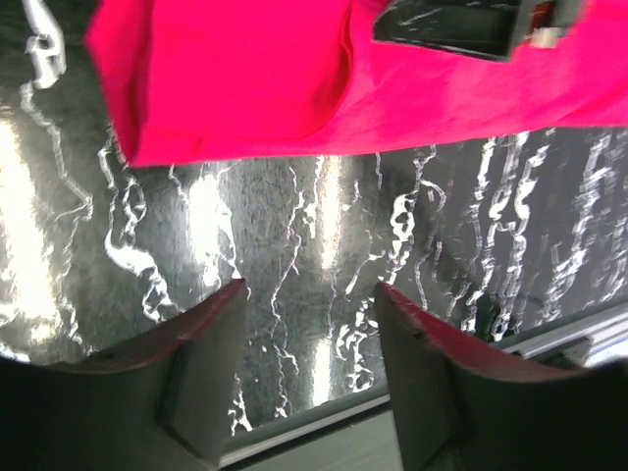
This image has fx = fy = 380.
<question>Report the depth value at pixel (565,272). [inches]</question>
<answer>20.1in</answer>
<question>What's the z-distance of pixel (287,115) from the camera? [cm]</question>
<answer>23.2cm</answer>
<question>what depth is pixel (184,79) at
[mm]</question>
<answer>198mm</answer>
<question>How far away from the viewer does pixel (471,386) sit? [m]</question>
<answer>0.059m</answer>
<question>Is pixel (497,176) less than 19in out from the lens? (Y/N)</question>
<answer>Y</answer>
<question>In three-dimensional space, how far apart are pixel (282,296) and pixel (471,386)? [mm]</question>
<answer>251mm</answer>
